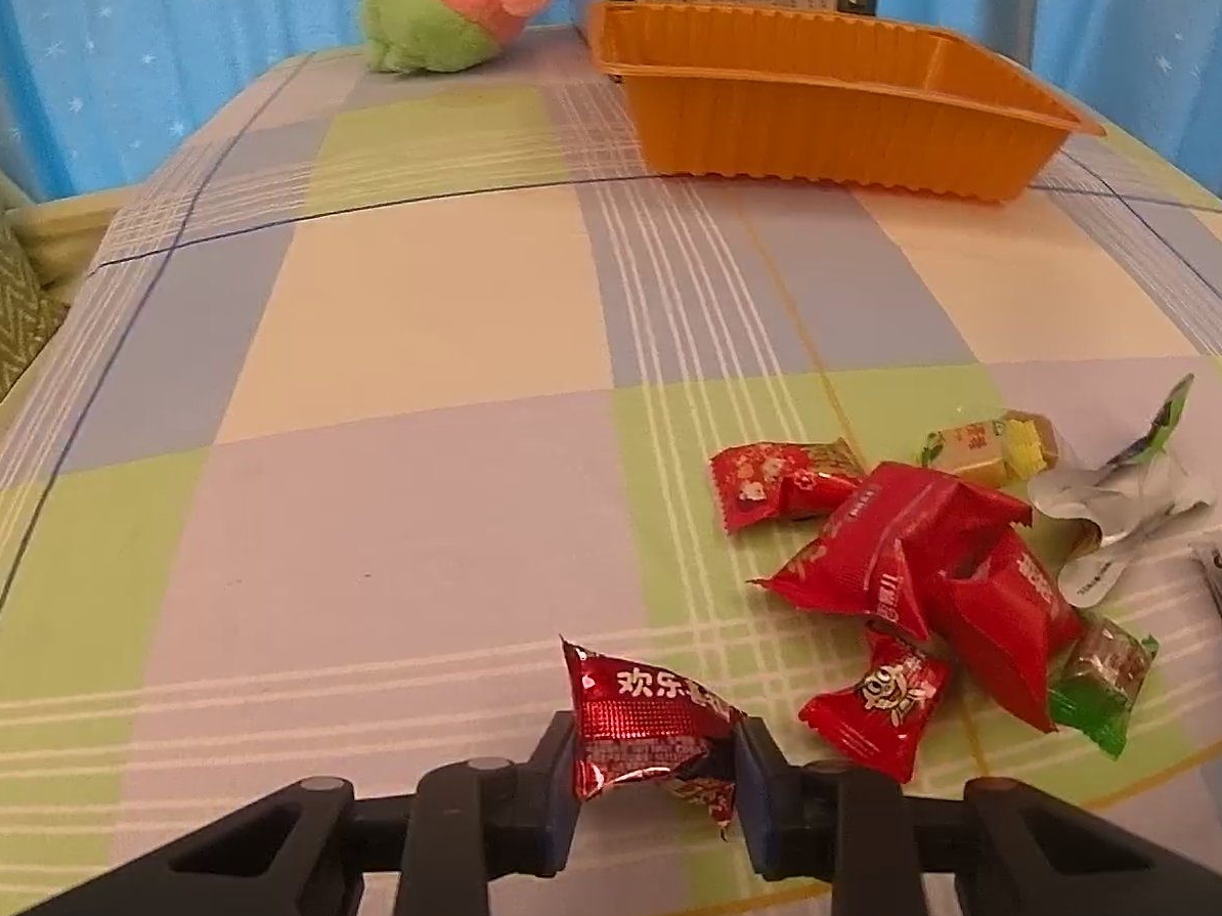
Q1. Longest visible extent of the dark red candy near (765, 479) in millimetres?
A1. 43

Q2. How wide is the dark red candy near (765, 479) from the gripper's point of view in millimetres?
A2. 23

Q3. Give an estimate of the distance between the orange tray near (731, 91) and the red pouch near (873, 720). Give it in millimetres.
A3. 283

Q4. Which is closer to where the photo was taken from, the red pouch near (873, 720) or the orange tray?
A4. red pouch

